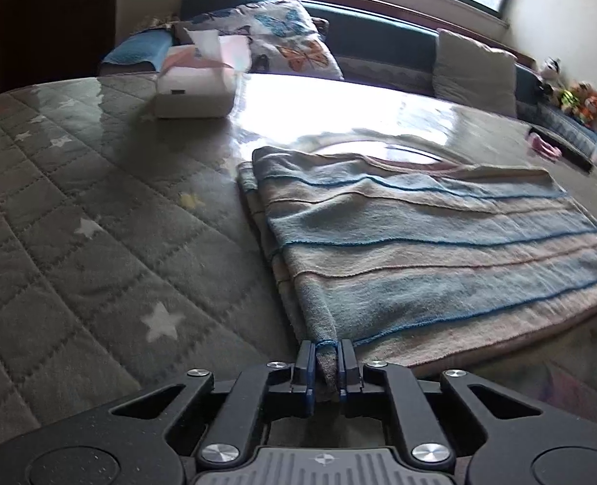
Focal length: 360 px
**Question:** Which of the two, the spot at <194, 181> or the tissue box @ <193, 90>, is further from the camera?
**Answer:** tissue box @ <193, 90>

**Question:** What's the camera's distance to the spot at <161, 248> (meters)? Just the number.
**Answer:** 0.221

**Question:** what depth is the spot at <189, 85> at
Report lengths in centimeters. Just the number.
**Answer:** 34.2

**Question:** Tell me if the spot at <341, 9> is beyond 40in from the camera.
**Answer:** yes

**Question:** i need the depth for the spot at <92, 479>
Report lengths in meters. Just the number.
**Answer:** 0.046

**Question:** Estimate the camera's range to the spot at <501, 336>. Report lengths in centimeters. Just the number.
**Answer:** 18.4

